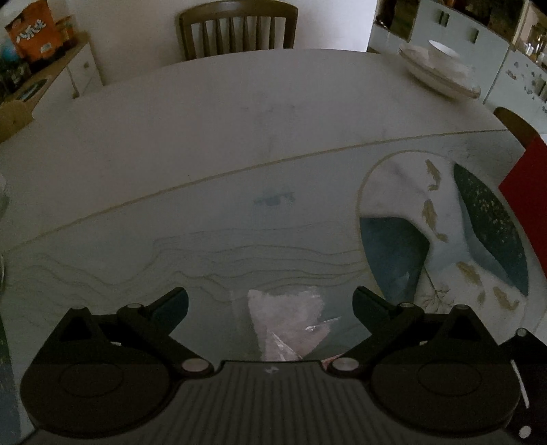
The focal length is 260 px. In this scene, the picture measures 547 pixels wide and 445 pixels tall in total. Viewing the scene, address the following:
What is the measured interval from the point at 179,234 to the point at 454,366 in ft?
0.650

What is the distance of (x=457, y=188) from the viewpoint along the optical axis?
9.67 inches

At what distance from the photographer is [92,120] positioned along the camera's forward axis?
0.290 m

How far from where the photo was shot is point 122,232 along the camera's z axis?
7.80 inches

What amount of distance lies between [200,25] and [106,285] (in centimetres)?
101.0

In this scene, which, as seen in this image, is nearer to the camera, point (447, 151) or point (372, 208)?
point (372, 208)

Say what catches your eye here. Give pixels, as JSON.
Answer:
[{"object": "marbled glass counter", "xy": [239, 212]}]

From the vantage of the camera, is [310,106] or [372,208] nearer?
[372,208]

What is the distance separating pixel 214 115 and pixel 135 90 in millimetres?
177

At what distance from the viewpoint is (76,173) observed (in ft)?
0.768

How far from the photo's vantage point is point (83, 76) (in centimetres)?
57.2

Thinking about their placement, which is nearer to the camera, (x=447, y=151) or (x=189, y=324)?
(x=189, y=324)

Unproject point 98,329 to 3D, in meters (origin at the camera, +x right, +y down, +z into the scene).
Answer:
(-0.061, 0.036, 0.070)

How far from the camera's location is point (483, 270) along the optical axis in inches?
7.49

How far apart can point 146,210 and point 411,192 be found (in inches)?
10.20

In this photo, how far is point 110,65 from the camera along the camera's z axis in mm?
732

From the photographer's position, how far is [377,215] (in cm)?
21.8

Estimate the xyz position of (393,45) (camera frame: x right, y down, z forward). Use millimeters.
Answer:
(1313, -1953, 1990)
